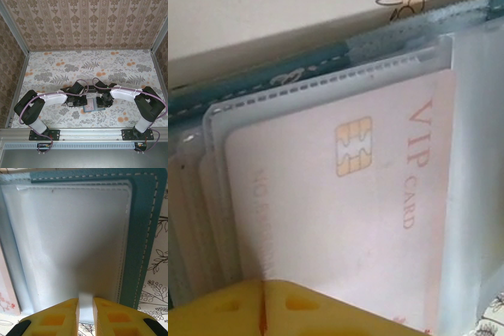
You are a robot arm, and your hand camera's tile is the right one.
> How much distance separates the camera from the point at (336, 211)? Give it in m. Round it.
0.10 metres.
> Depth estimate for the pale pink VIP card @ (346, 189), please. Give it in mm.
101 millimetres.
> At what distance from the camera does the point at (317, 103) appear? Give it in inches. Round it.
4 inches.
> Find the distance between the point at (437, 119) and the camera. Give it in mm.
113 millimetres.
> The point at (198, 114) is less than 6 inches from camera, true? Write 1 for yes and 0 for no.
1
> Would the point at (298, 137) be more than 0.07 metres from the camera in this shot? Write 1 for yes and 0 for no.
1
